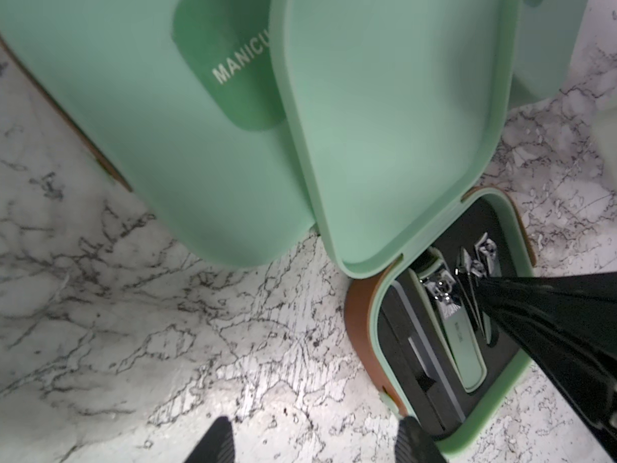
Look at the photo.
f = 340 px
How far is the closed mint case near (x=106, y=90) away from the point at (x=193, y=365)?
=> about 9.0 cm
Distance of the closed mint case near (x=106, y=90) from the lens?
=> about 8.6 cm
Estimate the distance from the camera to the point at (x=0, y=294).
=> about 9.9 cm
